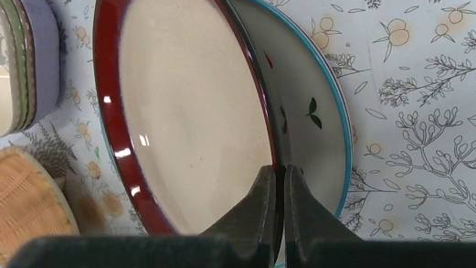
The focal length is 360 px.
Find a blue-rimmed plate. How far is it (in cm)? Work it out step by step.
Location: (314, 106)
Opposite edges: (267, 3), (343, 204)
Apparent size = sqrt((343 - 267)**2 + (204 - 3)**2) = 215 px
True size ~ 13.2 cm
Depth = focal length * true size / apparent size = 360 * 13.2 / 215 = 22.1 cm
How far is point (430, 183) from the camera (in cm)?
22.1
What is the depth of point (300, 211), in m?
0.10
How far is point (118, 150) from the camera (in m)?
0.28
